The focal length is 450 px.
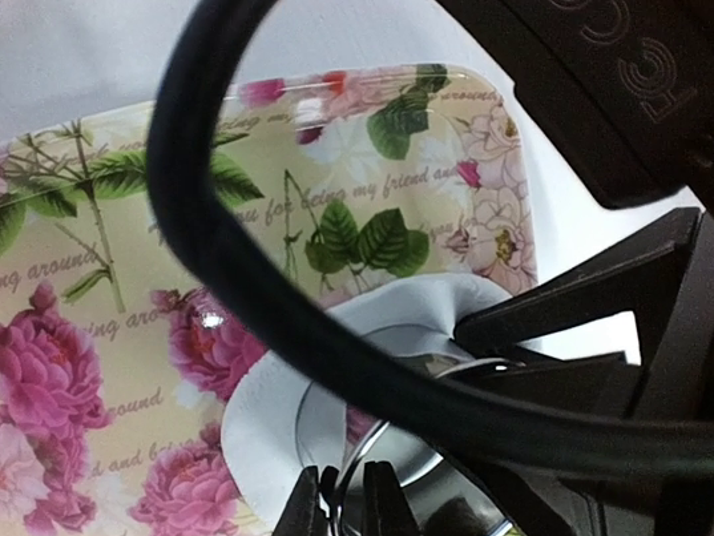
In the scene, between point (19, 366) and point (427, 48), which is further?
point (427, 48)

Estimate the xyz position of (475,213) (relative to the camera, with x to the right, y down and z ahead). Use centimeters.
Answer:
(3.8, -1.7, 14.1)

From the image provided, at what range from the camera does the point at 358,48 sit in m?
0.117

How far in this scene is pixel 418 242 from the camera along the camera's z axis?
0.132m

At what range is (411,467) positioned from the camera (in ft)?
0.424

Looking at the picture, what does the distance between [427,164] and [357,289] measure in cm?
4.2

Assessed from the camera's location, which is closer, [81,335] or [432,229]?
[81,335]

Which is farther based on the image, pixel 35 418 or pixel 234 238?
pixel 35 418

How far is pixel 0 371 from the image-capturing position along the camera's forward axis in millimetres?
84

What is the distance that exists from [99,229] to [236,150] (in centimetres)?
3.8

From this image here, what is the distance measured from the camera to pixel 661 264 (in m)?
0.077

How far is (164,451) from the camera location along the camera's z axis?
0.105 m

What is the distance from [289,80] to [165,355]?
2.82 inches

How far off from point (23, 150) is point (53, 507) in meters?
0.092

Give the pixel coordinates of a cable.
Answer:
[234, 261]

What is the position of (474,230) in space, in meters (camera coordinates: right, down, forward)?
(0.038, -0.012, 0.142)

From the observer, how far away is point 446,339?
0.432ft

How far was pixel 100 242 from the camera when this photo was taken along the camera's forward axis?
94 millimetres
